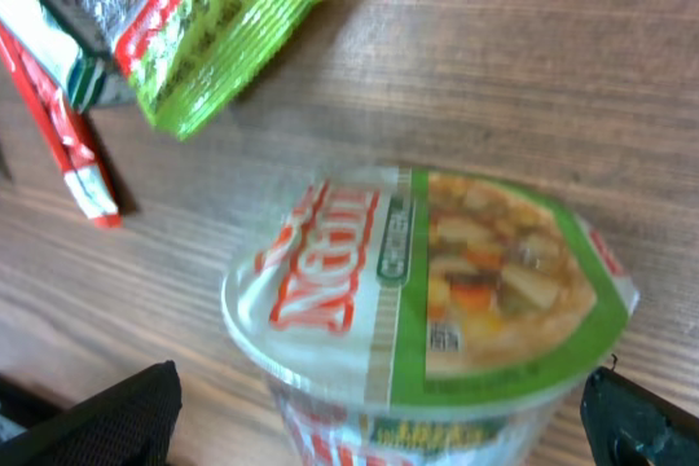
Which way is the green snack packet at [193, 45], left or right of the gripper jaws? Left.
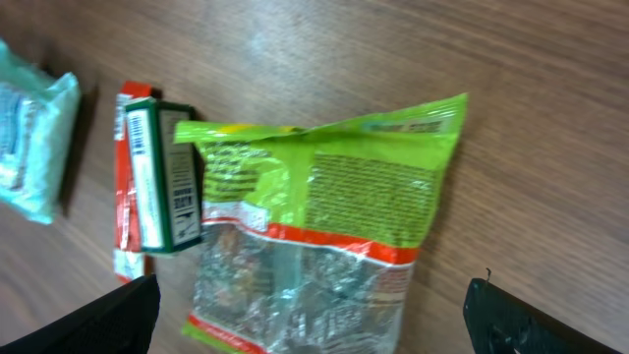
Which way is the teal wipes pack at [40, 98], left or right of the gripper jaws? Left.
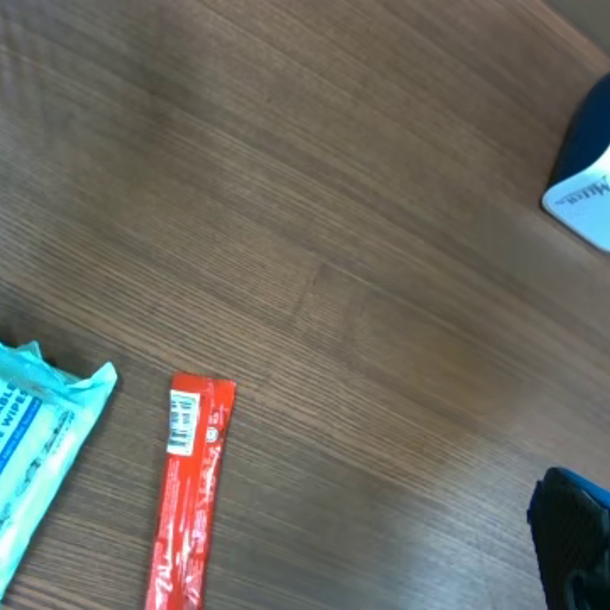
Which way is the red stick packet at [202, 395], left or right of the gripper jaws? Left.
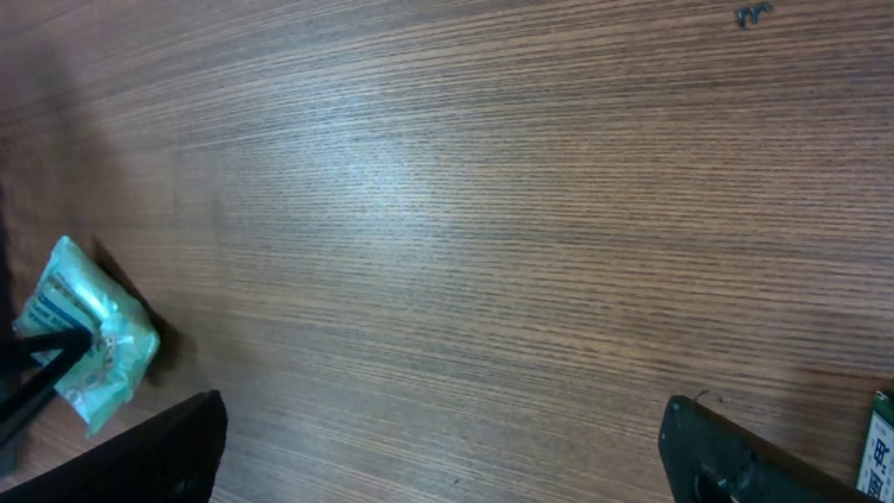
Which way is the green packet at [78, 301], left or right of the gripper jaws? Left.
